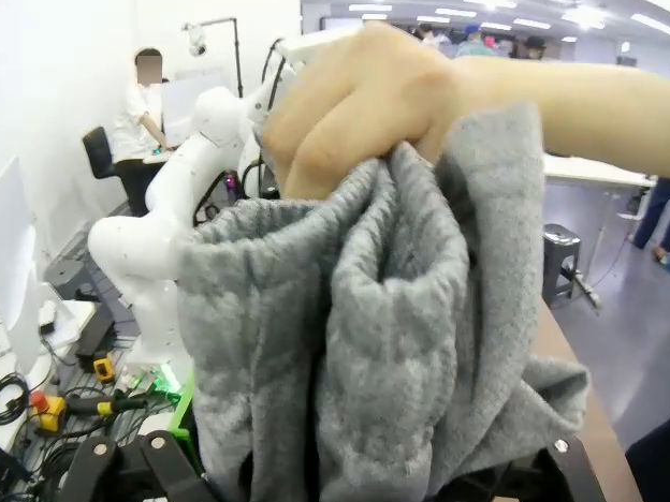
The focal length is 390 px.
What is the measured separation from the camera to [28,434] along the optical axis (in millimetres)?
594

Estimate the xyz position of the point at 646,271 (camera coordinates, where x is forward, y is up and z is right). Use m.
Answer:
(2.285, -0.137, 2.391)

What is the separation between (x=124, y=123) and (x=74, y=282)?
48.16 inches

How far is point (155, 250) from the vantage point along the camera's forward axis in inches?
23.83

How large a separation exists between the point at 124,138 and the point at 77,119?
79.4 cm

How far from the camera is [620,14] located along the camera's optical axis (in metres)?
3.766

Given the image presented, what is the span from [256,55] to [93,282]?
264.0 centimetres

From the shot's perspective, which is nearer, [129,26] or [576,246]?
[576,246]

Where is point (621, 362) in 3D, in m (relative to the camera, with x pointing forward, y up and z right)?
(1.608, -0.577, 1.529)

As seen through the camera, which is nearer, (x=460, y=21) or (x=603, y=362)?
(x=603, y=362)

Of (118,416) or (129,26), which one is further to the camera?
(129,26)

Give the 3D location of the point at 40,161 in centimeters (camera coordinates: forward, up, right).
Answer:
(227.7, 69.9, -222.2)

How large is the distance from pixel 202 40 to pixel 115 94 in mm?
1734

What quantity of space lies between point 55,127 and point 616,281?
437.2cm

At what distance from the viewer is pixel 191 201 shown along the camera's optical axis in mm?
681

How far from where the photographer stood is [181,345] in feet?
2.477

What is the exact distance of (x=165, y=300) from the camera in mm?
703

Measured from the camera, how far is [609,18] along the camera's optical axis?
13.544ft

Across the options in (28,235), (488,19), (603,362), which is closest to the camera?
(28,235)

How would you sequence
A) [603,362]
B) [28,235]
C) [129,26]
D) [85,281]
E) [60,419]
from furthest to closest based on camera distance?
[129,26] > [85,281] > [603,362] > [28,235] > [60,419]

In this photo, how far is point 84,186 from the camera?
2.865m

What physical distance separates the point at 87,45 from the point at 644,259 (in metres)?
5.119

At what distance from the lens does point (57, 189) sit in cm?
251.1
